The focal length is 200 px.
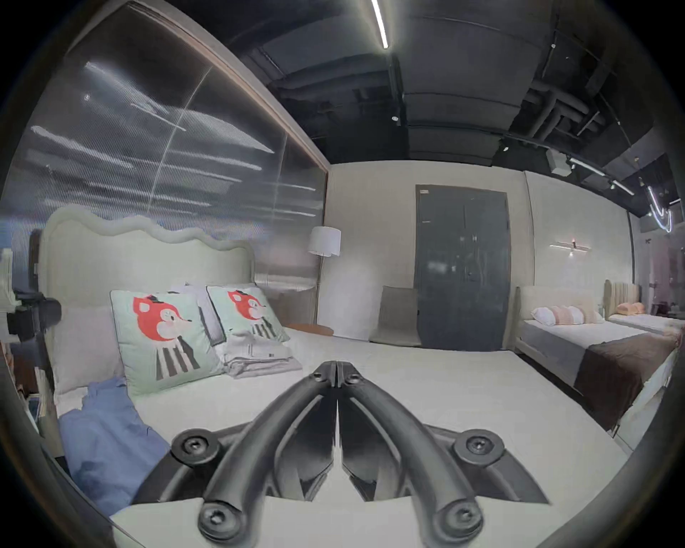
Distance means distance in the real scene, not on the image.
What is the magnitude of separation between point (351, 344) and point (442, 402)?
69.7 cm

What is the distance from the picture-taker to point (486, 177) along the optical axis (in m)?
2.310

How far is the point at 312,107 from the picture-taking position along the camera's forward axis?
2644 millimetres

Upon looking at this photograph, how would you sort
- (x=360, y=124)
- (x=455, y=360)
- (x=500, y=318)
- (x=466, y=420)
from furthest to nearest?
(x=360, y=124) → (x=500, y=318) → (x=455, y=360) → (x=466, y=420)

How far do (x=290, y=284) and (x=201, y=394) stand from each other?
183.7cm

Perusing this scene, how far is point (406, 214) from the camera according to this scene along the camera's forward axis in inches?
105.74

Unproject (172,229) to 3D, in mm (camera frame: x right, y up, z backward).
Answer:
(-1005, 269, -903)

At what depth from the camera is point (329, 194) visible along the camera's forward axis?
304.1 centimetres

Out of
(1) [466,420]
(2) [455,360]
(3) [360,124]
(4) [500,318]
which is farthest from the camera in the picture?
(3) [360,124]

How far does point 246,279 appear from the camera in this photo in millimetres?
1485

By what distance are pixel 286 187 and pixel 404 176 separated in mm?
1743

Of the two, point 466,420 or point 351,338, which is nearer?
point 466,420

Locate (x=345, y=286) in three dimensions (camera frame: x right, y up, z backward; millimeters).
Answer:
(41, -161, -2895)

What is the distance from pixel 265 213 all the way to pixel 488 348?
10.745ft

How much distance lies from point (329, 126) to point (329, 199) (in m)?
1.561

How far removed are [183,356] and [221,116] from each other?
5.409 ft

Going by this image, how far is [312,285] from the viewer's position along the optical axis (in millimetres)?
2795

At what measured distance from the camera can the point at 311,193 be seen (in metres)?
2.656

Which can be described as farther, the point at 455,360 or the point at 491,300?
the point at 491,300

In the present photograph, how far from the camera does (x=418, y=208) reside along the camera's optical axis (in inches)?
103.88

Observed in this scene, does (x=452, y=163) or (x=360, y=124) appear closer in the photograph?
(x=452, y=163)

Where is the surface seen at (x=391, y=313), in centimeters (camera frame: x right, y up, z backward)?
(48.7, -37.6, -194.6)

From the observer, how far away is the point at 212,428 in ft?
1.167
